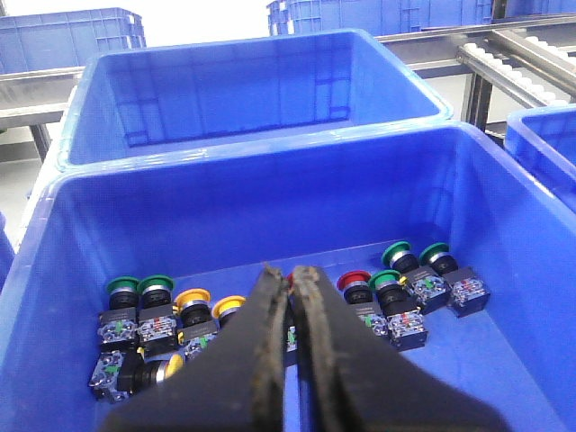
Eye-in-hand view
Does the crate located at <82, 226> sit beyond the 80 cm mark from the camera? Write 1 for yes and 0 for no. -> 0
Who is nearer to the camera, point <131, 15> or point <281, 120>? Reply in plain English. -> Point <281, 120>, by the look of it.
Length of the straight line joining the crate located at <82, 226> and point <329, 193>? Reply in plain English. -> Around 24.9 cm.
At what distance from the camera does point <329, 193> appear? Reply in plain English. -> That's 48.1 cm.
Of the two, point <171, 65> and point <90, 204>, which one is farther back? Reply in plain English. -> That would be point <171, 65>.
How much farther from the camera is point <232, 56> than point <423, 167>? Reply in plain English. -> 18.4 cm.
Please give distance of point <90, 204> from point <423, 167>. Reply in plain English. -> Straight line: 34.4 cm.
